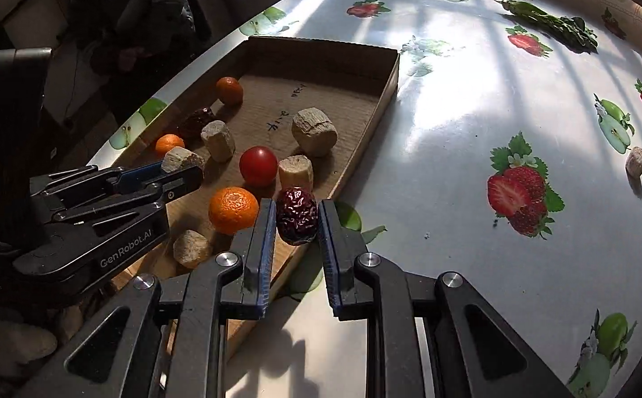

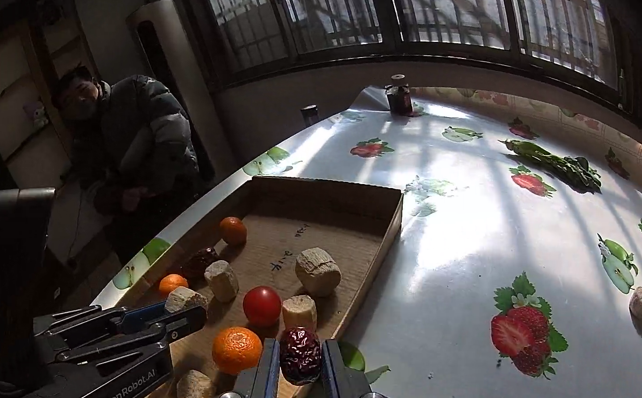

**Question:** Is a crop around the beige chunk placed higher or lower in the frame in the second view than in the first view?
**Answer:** lower

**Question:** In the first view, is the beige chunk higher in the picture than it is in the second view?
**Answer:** yes

